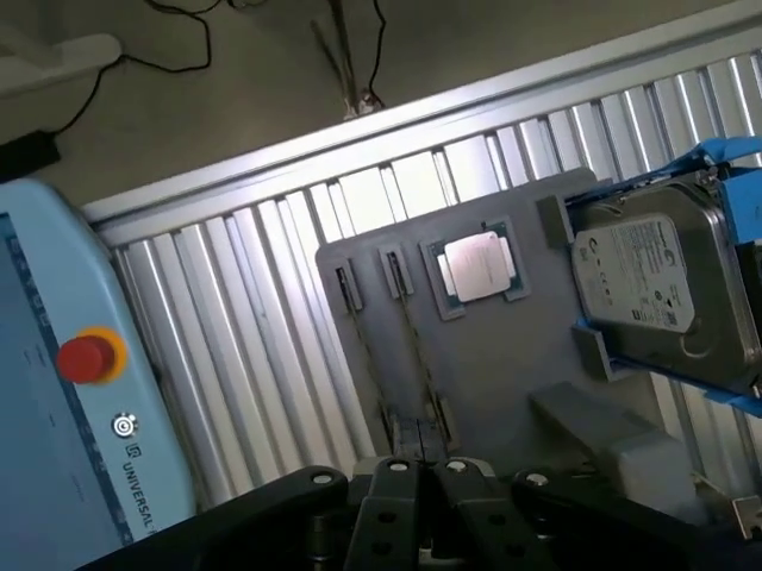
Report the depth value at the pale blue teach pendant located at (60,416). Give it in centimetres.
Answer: Approximately 30.9 centimetres.
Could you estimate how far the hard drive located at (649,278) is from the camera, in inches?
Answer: Approximately 9.5 inches.
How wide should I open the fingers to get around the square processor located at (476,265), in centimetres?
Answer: Approximately 5.1 centimetres.
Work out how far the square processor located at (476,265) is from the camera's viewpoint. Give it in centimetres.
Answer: Approximately 31.9 centimetres.
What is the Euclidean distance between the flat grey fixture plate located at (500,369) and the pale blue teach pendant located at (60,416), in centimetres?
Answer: Approximately 30.2 centimetres.
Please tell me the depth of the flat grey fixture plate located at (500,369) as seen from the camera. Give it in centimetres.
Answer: Approximately 33.6 centimetres.
